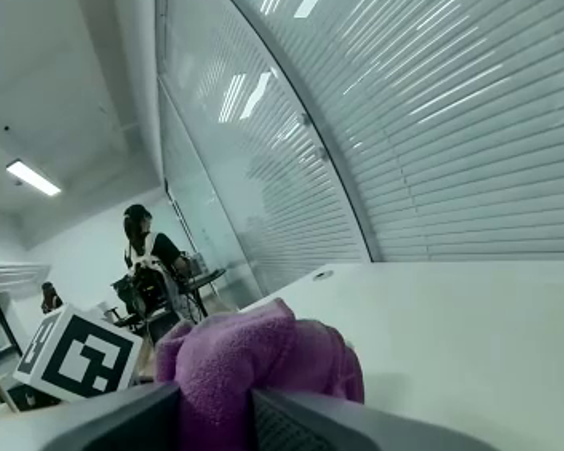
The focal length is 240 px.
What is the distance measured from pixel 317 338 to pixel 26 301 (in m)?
4.815

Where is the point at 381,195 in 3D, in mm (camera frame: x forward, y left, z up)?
(613, -245, 75)

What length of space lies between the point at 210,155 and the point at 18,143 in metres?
3.150

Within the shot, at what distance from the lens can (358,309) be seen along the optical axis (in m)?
0.457

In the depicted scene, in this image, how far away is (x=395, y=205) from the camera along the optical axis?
58.6 centimetres

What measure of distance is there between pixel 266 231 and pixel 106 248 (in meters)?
3.890

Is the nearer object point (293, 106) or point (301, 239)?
point (293, 106)

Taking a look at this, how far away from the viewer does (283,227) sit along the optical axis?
1.073 metres

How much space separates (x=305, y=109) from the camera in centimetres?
67.1

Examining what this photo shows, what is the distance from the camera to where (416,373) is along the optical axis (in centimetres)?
24.6

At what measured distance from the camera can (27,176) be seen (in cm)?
197.3

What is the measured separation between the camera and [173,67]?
4.443ft

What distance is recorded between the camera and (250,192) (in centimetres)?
121.1

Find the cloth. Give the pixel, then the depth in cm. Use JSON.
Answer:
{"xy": [242, 375], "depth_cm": 8.7}

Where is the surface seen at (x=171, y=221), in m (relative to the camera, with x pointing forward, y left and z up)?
(4.249, 2.058, 0.116)

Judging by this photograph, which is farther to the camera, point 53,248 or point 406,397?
point 53,248

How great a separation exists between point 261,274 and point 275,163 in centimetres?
84.1

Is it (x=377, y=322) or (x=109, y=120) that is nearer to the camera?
(x=377, y=322)
